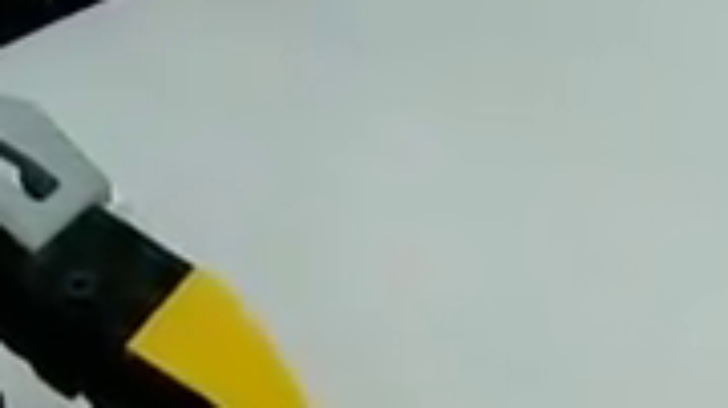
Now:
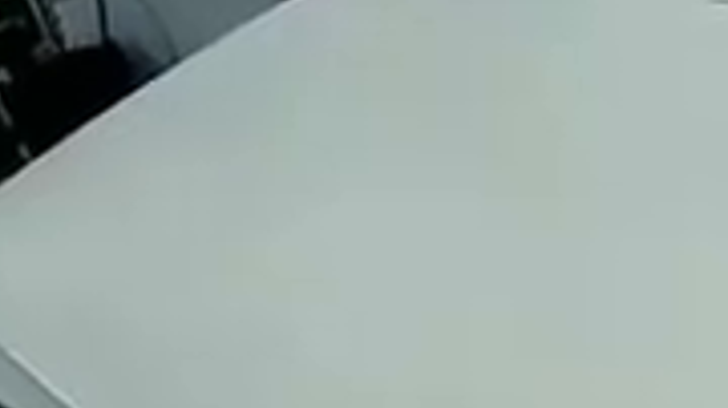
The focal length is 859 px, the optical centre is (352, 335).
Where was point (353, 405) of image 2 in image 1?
[345, 280]
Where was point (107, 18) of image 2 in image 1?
out of view
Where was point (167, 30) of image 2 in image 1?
out of view
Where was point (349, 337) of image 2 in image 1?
[353, 216]
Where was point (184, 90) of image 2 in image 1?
out of view
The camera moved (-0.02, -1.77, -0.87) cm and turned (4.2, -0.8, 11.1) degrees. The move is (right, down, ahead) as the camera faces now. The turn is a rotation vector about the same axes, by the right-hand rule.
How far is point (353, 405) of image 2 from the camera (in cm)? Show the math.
Match in image 1: (345, 280)
Lens distortion: small
Corrected for the turn = (345, 280) rotated by (-4.2, 0.8, -11.1) degrees = (353, 344)
Disparity in y = 344 − 405 = -61 px
Pixels from centre = 344 − 335 = 9 px
Depth = (focal length × move down − pixels from centre × move ahead) / disparity = (859 × (-1.77) − 9 × (-0.87)) / (-61) = (-1520.43 − (-7.83)) / (-61) = -1512.6 / (-61) = 24.8 cm
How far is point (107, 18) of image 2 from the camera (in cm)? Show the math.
Match in image 1: out of view, so can't triangulate
Estimated depth ≈ 252.5 cm
